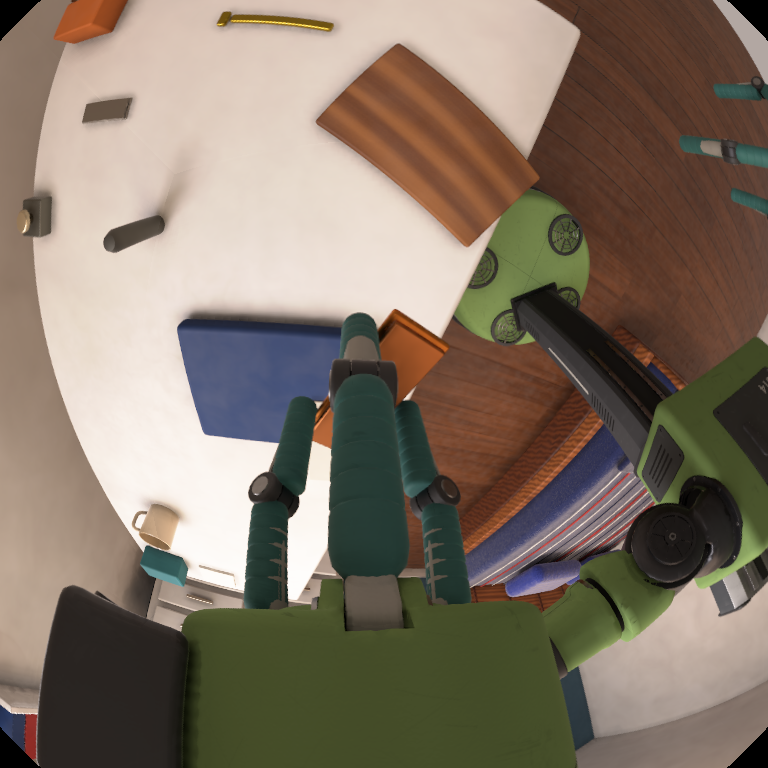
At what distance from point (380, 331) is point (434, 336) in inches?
0.88

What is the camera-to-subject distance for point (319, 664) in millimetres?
26

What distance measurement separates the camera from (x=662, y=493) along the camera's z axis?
0.916ft

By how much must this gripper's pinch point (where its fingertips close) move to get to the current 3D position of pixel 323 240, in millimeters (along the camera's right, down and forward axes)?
(-56, -167, 187)

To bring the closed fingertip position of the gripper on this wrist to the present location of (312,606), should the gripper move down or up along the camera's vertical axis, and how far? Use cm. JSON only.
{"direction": "down", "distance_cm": 2.7}

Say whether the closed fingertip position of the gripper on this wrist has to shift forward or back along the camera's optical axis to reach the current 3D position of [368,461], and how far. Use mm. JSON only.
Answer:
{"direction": "back", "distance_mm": 77}

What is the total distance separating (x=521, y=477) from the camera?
1.586 m

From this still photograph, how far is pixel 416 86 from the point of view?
8.21 inches

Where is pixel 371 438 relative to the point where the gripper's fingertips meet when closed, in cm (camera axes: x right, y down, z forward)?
(1.0, 0.3, -7.3)

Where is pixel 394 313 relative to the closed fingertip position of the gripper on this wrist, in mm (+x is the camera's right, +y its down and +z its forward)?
(16, -34, -13)

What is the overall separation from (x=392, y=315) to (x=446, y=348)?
0.090 feet

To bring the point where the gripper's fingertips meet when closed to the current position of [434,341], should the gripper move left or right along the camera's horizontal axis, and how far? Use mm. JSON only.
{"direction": "right", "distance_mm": 33}

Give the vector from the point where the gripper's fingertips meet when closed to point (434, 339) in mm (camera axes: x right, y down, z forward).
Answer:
(32, -25, -5)

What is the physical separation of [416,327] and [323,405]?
5.6 cm

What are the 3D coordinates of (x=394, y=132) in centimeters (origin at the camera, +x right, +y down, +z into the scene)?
(1.1, -25.3, 24.0)

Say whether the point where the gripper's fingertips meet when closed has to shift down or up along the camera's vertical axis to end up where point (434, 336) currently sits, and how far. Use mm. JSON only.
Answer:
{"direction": "up", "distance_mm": 26}

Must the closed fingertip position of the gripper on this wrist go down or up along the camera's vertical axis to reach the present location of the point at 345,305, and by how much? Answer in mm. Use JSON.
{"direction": "up", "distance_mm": 102}

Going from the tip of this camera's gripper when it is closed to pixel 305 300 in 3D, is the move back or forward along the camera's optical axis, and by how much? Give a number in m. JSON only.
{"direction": "forward", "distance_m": 0.228}

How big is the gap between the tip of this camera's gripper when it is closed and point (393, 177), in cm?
26.1

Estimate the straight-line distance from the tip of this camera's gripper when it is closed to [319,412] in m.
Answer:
0.024
